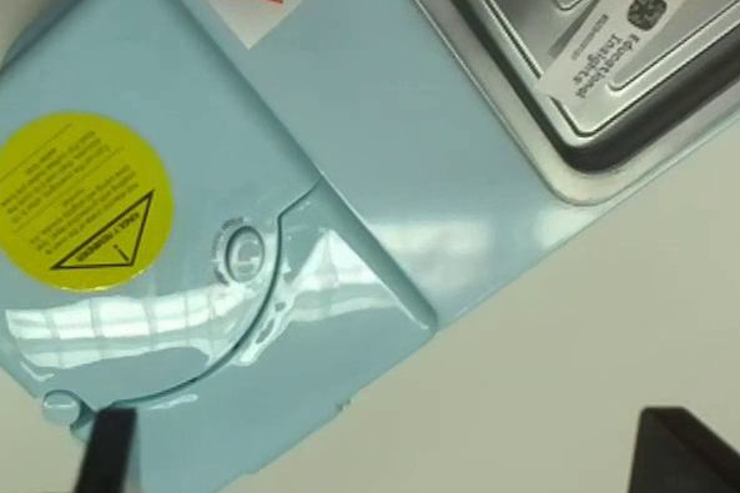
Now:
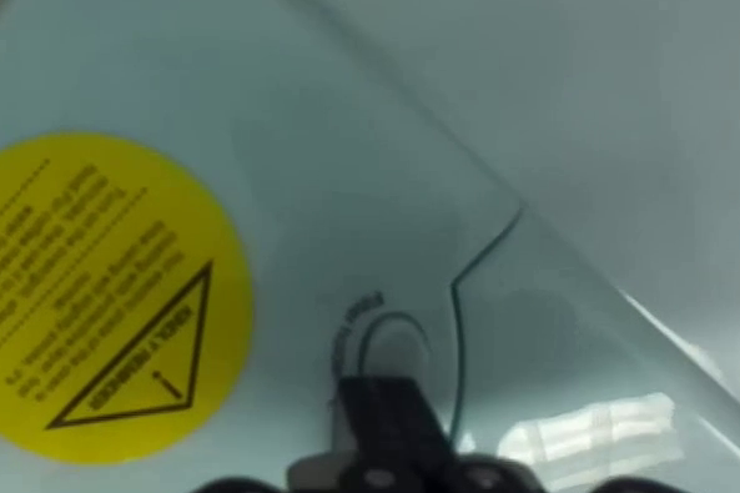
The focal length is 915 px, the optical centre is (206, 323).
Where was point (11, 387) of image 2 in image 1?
[33, 245]
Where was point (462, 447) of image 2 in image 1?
[274, 300]
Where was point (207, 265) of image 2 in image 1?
[151, 192]
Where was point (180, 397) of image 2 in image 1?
[127, 260]
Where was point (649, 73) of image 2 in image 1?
[392, 119]
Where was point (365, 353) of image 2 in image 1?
[229, 246]
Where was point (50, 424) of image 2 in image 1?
[53, 267]
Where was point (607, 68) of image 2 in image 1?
[372, 113]
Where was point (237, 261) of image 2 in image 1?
[167, 192]
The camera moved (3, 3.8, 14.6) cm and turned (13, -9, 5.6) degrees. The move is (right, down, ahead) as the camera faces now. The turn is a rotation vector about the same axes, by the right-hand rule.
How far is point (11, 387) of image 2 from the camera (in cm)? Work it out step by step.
In image 1: (33, 245)
Lens distortion: small
With the camera's turn undone = (33, 245) rotated by (-13, 9, -5.6) degrees = (182, 463)
Disparity in x = 182 - 11 = 171 px
Pixels from centre = 182 - 206 = -24 px
Depth = (focal length × move right - pixels from centre × move ahead) / disparity = (915 × 3 - (-24) × 14.6) / 171 = (2745 - (-350.4)) / 171 = 3095.4 / 171 = 18.1 cm
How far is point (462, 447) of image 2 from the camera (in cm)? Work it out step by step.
In image 1: (274, 300)
Lens distortion: small
With the camera's turn undone = (274, 300) rotated by (-13, 9, -5.6) degrees = (432, 498)
Disparity in y = 498 - 447 = 51 px
Pixels from centre = 498 - 323 = 175 px
Depth = (focal length × move down - pixels from centre × move ahead) / disparity = (915 × 3.8 - 175 × 14.6) / 51 = (3477 - 2555) / 51 = 922 / 51 = 18.1 cm
